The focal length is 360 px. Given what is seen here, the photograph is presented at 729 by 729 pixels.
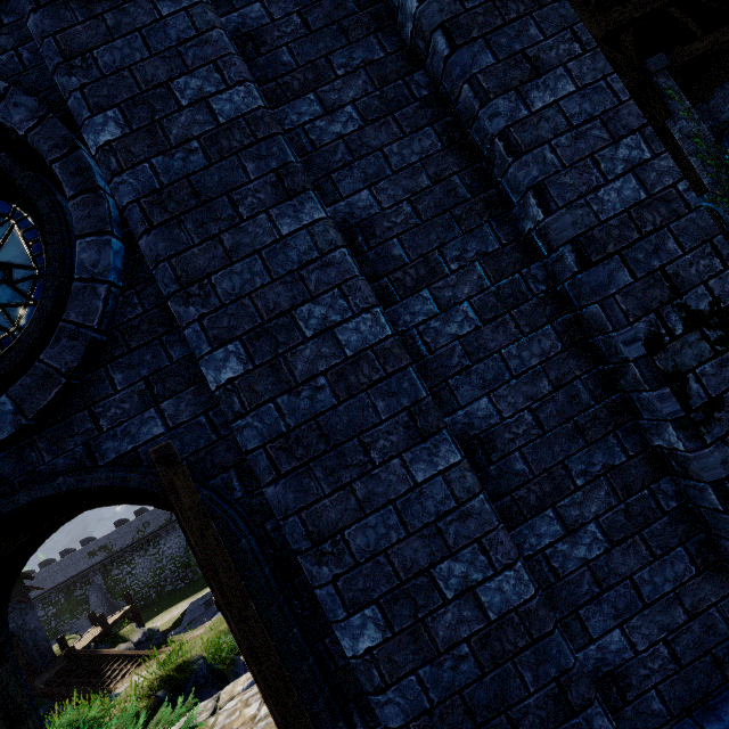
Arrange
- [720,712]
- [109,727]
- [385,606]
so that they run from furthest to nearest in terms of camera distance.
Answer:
1. [109,727]
2. [720,712]
3. [385,606]

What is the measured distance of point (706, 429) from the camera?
6.32 ft

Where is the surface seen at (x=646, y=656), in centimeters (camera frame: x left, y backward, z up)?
(-160, -207, -166)

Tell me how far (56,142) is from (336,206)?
179 cm

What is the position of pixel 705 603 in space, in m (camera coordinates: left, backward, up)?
(-1.98, -2.11, -1.38)

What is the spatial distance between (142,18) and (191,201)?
1.15 m

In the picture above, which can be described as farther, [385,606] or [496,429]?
[496,429]

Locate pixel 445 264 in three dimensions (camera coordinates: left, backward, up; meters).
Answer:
(-0.51, -2.29, 0.62)

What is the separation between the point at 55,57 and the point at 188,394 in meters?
2.03

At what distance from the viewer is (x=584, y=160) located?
6.80 feet

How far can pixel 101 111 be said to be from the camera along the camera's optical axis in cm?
202

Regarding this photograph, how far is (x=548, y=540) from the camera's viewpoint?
213 centimetres

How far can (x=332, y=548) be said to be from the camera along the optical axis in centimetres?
181

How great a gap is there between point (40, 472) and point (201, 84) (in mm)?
2448

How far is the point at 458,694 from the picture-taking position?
5.77 ft

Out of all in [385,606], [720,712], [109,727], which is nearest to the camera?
[385,606]

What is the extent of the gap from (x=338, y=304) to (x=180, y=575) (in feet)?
186

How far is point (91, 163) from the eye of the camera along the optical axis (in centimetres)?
230

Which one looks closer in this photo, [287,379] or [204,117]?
[287,379]

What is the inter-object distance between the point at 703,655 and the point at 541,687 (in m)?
1.12

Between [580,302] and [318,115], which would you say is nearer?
[580,302]

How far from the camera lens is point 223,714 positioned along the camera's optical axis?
4.64m

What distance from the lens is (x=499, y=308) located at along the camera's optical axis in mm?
2266
